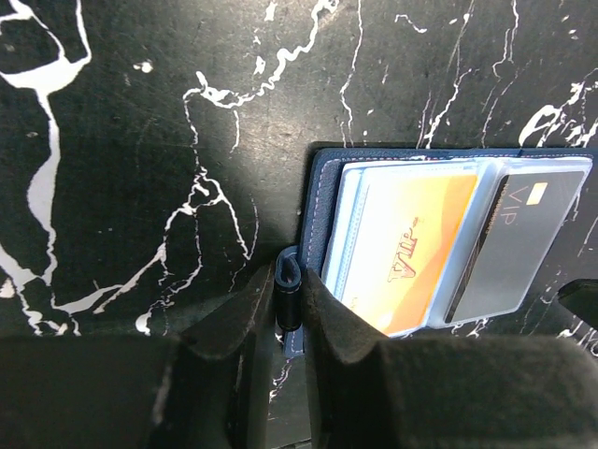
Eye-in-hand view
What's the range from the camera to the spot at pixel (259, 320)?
9.0 cm or so.
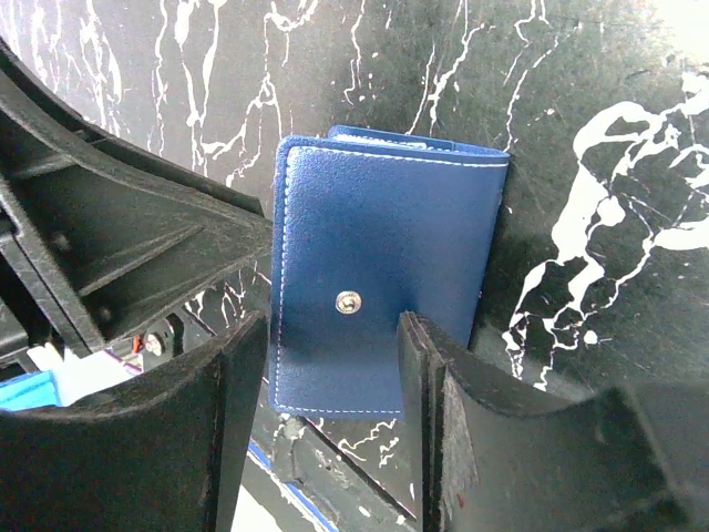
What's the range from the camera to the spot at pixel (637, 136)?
12.2 cm or so.
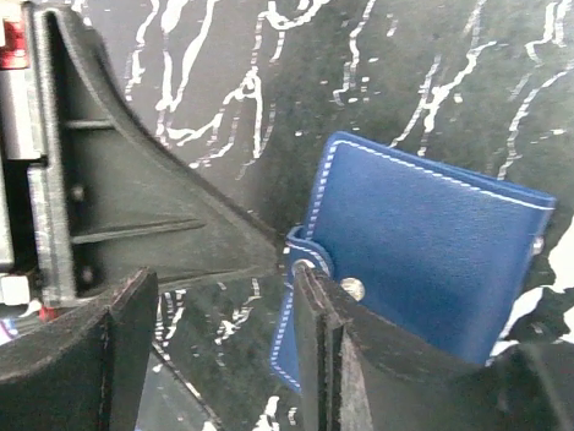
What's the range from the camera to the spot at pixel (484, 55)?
16.3 cm or so.
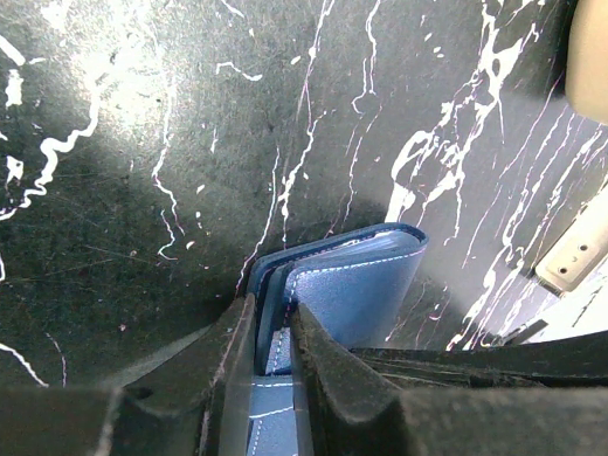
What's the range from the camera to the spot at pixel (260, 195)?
13.2 cm or so.
